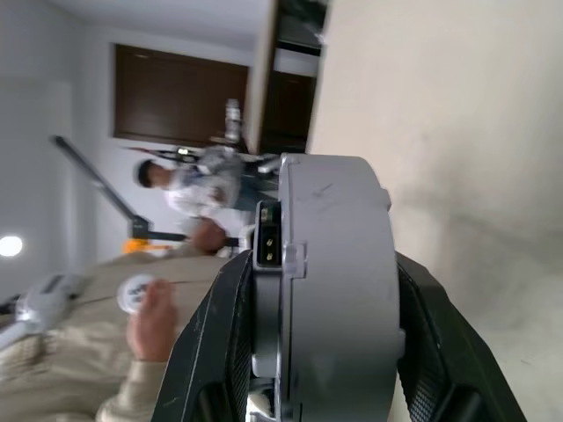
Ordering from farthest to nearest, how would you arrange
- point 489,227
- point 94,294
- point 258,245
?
point 94,294
point 489,227
point 258,245

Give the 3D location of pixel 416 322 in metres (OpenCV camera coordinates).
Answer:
(0.029, 0.023, 0.071)

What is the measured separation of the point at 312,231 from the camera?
76 mm

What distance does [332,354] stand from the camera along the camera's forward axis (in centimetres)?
6.9

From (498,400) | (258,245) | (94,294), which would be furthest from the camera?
(94,294)

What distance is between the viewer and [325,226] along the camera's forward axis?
0.251ft

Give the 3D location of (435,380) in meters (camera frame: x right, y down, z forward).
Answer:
(0.029, 0.031, 0.062)

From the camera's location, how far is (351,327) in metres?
0.069

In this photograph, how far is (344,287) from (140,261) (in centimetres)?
97.4

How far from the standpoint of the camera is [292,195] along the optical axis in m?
0.083

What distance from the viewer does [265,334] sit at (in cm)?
7.9

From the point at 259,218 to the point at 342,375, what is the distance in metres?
0.041

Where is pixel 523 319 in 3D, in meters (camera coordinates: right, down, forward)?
(0.114, 0.051, 0.157)

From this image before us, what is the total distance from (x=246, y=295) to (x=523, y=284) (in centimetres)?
14.8

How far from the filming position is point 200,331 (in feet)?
0.218

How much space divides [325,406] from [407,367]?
0.063ft

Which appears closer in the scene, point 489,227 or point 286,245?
point 286,245

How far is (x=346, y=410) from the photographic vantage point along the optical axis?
71mm

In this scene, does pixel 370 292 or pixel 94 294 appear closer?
pixel 370 292

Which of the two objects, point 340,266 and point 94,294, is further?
point 94,294

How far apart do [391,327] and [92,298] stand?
3.071 feet

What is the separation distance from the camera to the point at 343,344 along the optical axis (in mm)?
69
